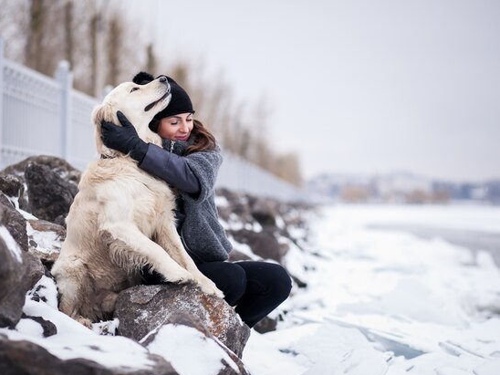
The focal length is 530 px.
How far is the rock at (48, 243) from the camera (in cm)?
403.5
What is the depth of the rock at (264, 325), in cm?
474.6
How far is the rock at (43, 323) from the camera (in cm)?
267.0
